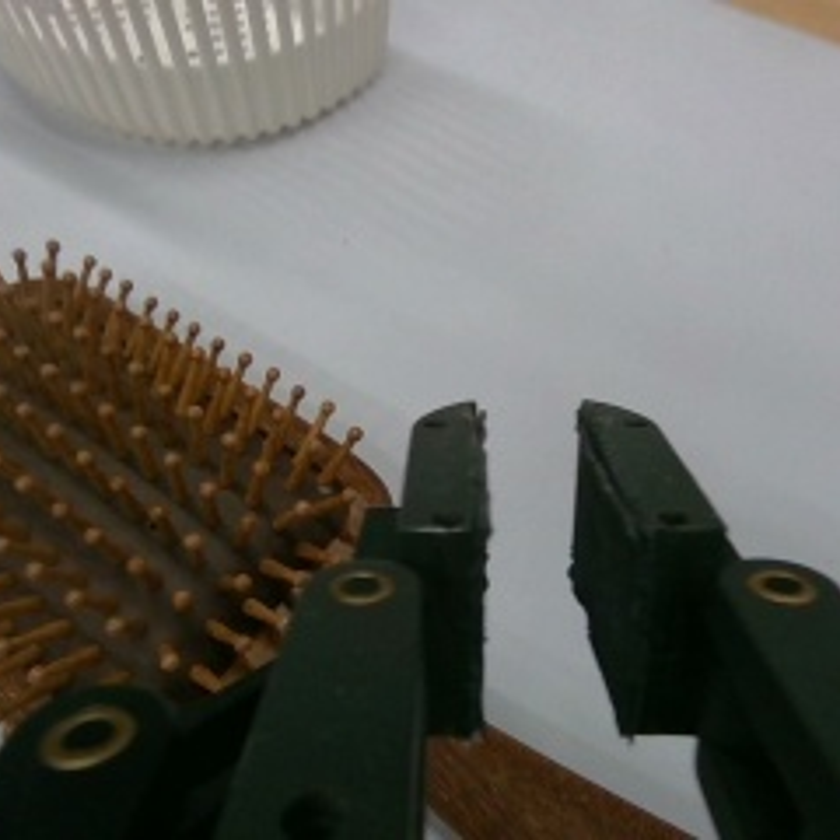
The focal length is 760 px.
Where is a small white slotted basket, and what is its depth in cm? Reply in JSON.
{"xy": [183, 71], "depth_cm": 22.0}
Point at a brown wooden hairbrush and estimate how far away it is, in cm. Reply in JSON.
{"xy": [71, 491], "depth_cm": 16.0}
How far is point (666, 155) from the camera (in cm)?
25.4
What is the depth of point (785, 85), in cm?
27.9
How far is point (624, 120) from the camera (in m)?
0.26
